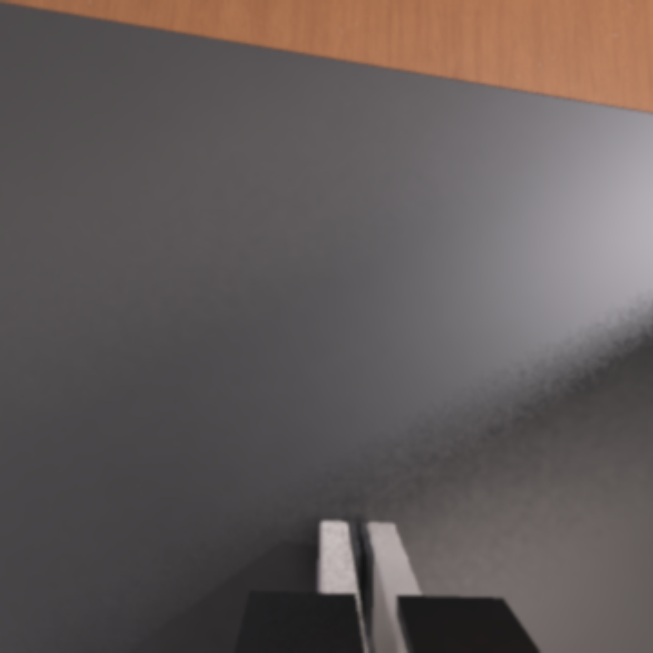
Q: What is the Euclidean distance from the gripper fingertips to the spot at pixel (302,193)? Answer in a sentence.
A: Distance is 92 mm.
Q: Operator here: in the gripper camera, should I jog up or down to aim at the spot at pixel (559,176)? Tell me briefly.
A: Up.
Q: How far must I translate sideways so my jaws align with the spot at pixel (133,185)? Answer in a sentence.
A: I'd say 55 mm to the left.
